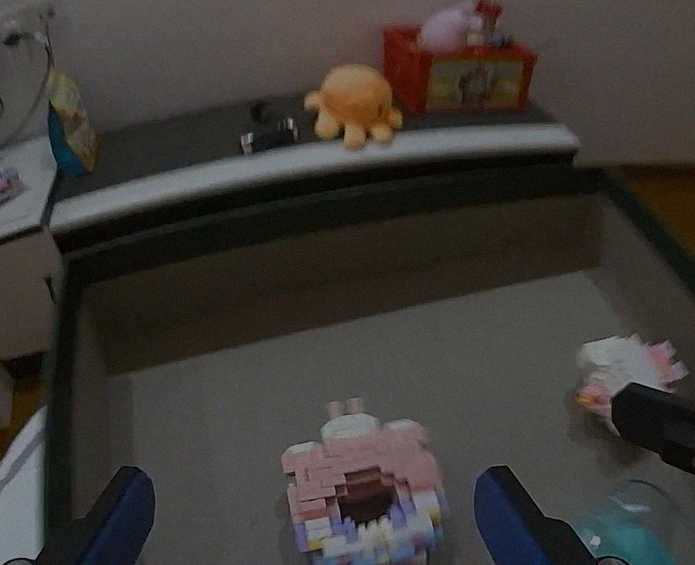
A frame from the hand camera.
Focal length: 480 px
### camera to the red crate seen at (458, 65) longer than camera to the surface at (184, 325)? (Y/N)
Y

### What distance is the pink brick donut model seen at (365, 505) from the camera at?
I'd say 14.3 centimeters.

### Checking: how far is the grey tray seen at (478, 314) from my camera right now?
The camera is 22.9 centimeters from the grey tray seen at (478, 314).

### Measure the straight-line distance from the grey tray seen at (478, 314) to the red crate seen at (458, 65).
I get 91.8 centimeters.

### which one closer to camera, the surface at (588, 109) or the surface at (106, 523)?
That's the surface at (106, 523).

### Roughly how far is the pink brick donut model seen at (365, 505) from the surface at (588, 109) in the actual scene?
They're about 166.6 centimeters apart.

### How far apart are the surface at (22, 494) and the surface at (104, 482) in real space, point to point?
The distance is about 5.4 centimeters.

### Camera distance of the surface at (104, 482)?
That's 14.9 centimeters.

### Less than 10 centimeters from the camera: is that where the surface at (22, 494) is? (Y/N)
N

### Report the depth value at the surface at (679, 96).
147.0 centimeters or so.

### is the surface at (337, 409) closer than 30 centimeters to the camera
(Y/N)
Y

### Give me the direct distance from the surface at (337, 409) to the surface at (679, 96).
roughly 202.9 centimeters

